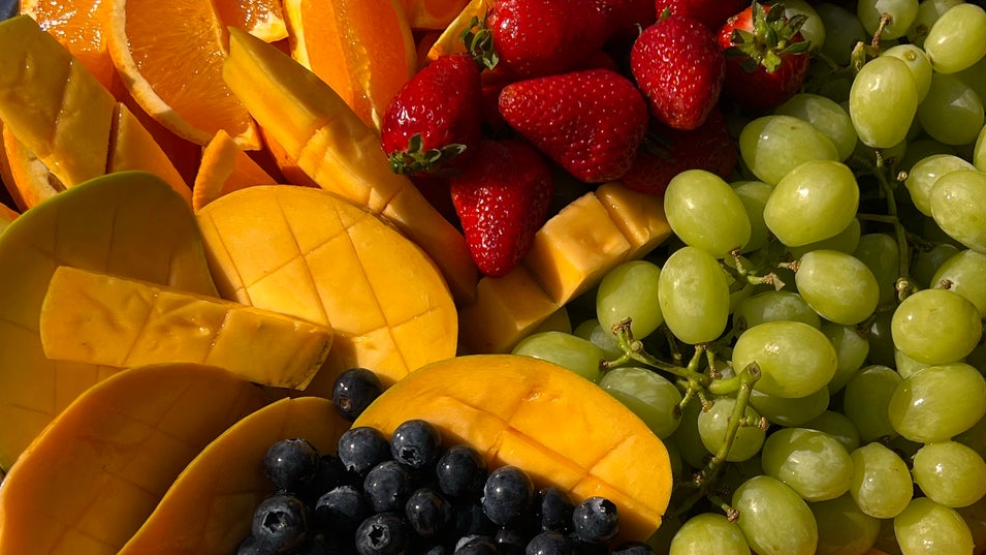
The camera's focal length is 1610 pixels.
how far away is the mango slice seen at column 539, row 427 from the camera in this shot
40 cm.
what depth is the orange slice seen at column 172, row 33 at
44 cm.
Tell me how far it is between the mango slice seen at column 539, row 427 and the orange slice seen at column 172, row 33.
15 cm.
